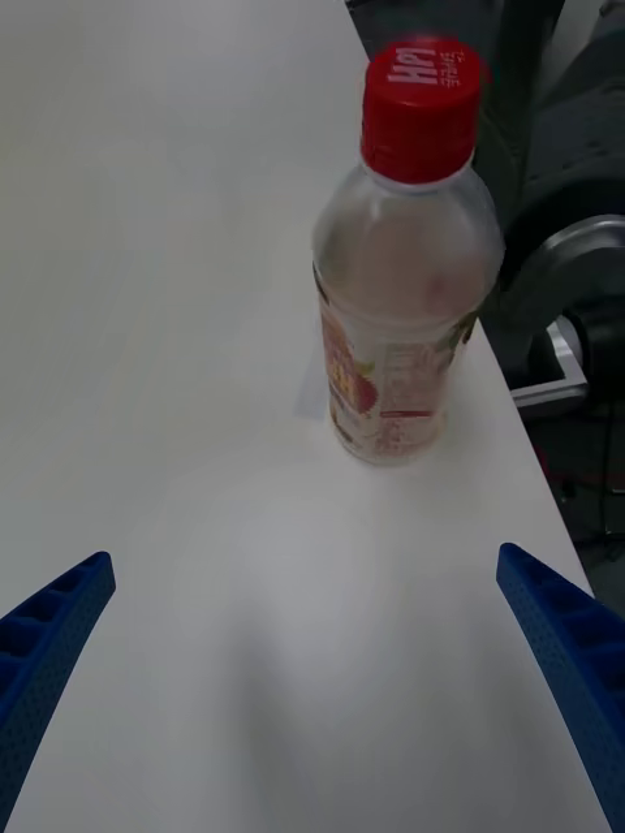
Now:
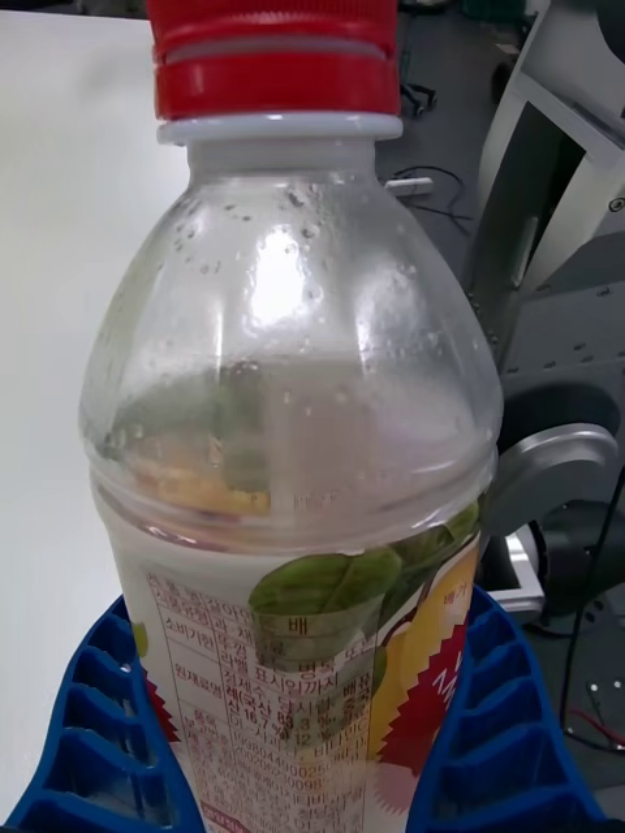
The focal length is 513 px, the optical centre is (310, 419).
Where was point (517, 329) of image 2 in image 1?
[536, 137]
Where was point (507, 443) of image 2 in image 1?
[534, 244]
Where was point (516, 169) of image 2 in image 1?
out of view
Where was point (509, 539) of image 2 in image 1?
[554, 337]
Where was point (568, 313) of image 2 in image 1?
[581, 113]
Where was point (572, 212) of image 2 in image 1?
[575, 17]
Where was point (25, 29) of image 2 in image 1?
out of view
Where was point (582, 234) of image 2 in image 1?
[583, 39]
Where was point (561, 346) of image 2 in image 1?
[579, 146]
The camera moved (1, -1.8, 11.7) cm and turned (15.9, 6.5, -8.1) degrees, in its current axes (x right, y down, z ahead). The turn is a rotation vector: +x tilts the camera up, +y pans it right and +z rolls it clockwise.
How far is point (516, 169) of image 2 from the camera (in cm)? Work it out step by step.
Match in image 1: out of view, so can't triangulate
Depth by eye ≈ 36.1 cm
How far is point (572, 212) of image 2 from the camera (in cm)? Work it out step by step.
Match in image 1: (575, 17)
Lens distortion: small
Without the rotation = (575, 17) rotated by (-15.9, -6.5, 8.1) degrees = (509, 250)
Disparity in x = 509 − 572 = -63 px
Pixels from centre = 509 − 310 = 199 px
Depth = (focal length × move right − pixels from centre × move ahead) ÷ disparity = (513 × 1 − 199 × 11.7) ÷ (-63) = (513 − 2328.3) ÷ (-63) = -1815.3 ÷ (-63) = 28.8 cm
